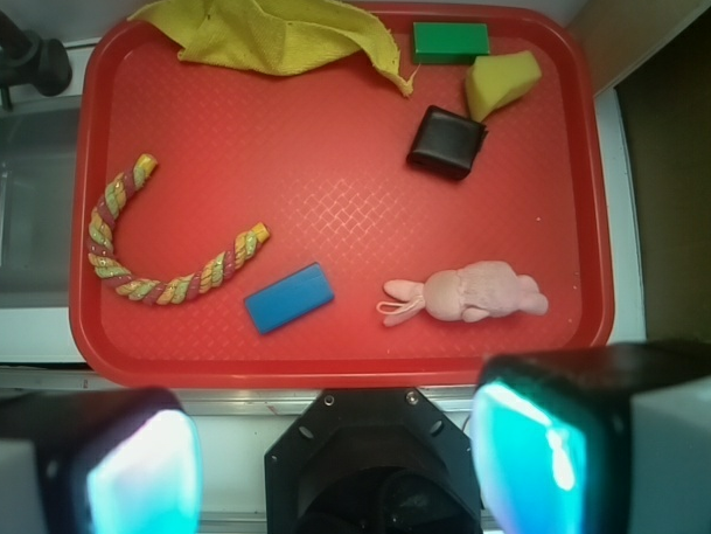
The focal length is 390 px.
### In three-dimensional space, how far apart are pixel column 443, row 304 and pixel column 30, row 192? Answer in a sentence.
I'd say 333 mm.

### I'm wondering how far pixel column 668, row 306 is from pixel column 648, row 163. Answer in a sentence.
They're about 115 mm apart.

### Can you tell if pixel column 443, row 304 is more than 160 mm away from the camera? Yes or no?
yes

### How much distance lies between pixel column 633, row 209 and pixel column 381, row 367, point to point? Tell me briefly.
Around 246 mm.

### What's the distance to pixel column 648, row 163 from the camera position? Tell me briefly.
Roughly 301 mm.

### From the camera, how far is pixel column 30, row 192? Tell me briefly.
282 mm from the camera.

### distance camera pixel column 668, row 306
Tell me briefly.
Maybe 288 mm.

